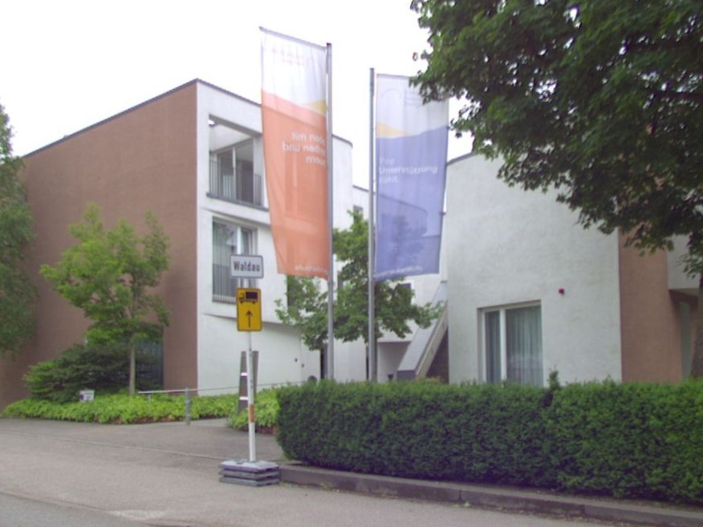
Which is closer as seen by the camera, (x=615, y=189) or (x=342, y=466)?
(x=342, y=466)

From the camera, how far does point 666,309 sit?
20.0 m

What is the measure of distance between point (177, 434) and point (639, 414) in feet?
39.0

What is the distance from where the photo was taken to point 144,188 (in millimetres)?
26336

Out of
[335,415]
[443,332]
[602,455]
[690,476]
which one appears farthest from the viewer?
[443,332]

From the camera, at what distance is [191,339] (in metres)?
23.9

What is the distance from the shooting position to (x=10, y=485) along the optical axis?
10.7 metres

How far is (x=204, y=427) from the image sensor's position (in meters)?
18.6

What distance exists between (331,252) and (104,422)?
10.7 meters

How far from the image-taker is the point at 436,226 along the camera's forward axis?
1485cm

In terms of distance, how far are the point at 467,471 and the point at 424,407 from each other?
3.01ft

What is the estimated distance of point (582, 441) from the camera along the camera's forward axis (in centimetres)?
855

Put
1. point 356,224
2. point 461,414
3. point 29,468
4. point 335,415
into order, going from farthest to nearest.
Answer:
1. point 356,224
2. point 29,468
3. point 335,415
4. point 461,414

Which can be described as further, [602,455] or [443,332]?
[443,332]

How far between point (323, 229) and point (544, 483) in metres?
5.60

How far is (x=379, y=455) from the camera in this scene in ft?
33.5

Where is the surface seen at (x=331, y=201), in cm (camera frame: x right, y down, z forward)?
(-37, -101, 1394)

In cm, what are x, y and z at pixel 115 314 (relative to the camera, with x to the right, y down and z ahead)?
(-665, 141, 2235)

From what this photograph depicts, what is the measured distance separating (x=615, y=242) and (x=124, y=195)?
16185mm

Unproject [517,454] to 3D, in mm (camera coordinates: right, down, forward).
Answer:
(1884, 2117, 9000)

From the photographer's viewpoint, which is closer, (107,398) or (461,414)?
(461,414)

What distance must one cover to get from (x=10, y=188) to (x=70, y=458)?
17927mm

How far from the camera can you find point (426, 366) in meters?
25.4
